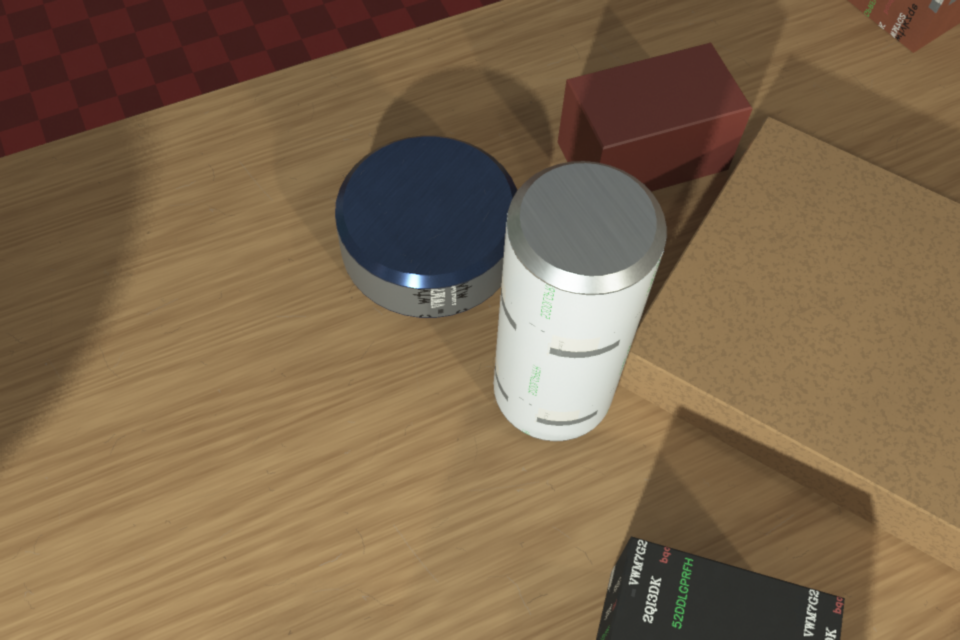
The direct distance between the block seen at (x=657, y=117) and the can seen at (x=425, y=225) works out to 0.120m.
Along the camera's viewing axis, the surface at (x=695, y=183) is 0.495m out.
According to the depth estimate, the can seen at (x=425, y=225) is 0.437m from the camera.
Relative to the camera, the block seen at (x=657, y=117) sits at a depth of 0.453m.
